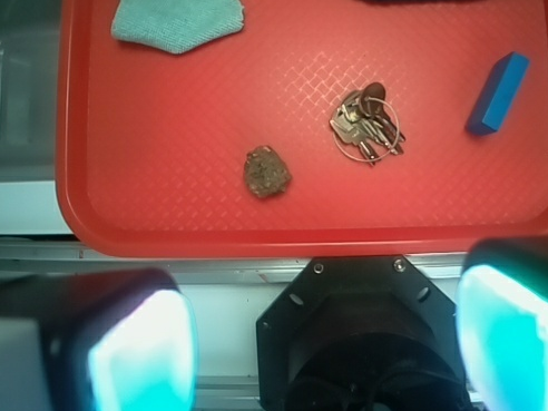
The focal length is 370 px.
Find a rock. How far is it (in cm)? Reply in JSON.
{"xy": [266, 172], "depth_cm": 26.0}
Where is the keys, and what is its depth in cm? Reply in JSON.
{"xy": [368, 121], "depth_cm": 28.1}
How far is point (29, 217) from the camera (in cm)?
28.0
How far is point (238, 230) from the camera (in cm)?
28.1
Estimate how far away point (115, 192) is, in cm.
28.0
